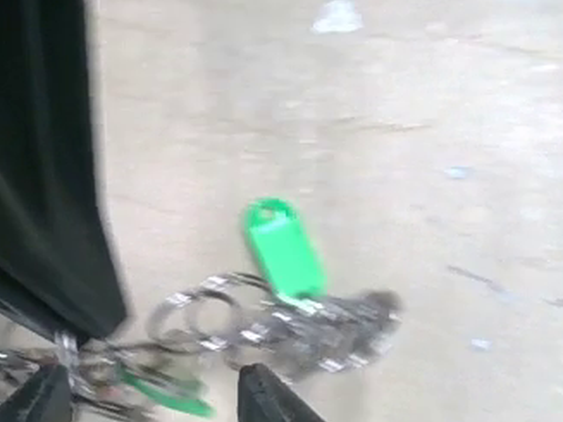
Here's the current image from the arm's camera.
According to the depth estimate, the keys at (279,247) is 317 mm from the camera.
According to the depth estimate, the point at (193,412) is 304 mm from the camera.
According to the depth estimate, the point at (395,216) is 323 mm from the camera.
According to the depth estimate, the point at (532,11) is 343 mm from the camera.
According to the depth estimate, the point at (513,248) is 320 mm from the camera.
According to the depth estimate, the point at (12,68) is 139 mm from the camera.
